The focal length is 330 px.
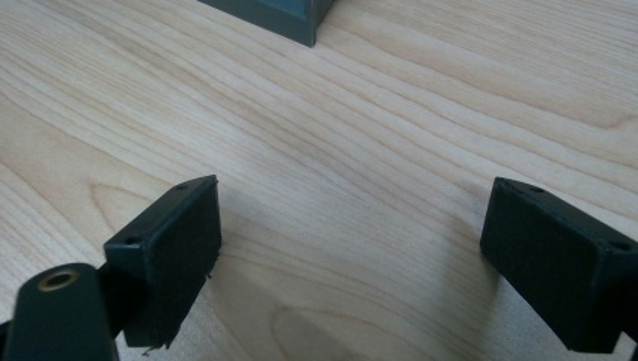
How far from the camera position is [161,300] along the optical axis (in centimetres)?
6.3

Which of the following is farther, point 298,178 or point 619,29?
point 619,29

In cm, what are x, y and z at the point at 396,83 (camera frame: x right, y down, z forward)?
(3.1, -3.9, 13.1)

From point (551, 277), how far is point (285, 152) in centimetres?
8.3

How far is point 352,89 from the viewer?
130 millimetres

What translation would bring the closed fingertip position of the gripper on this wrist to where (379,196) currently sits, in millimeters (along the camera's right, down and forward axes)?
(11, -1, -4)

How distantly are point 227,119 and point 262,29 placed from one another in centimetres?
5.2

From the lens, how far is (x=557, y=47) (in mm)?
141

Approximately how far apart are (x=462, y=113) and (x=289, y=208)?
75mm

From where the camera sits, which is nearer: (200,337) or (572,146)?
(200,337)

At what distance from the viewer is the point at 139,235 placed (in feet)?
0.197

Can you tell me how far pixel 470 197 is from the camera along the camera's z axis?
10.8 cm

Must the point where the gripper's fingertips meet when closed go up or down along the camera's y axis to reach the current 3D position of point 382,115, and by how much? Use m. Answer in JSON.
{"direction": "up", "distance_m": 0.031}

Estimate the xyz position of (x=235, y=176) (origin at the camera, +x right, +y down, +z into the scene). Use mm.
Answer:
(-28, -1, 112)

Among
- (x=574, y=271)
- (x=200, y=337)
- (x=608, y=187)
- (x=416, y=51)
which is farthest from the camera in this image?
(x=416, y=51)

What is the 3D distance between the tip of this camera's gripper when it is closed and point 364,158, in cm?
1.6

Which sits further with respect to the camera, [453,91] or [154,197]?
[453,91]

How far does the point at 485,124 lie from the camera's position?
0.400ft

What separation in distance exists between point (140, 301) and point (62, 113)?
10.4 cm

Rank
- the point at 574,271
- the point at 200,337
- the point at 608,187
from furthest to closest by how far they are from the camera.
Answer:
1. the point at 608,187
2. the point at 200,337
3. the point at 574,271

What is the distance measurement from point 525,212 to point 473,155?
0.150 feet

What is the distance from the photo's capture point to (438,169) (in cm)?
11.3

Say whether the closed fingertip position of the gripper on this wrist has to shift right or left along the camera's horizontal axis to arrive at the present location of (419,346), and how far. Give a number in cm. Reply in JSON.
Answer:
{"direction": "right", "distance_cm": 1.8}

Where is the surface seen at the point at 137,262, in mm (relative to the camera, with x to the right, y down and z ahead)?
(-33, 15, 59)

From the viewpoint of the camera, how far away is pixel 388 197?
10.8cm

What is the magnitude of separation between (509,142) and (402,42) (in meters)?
0.061

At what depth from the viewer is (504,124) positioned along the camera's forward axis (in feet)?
0.400
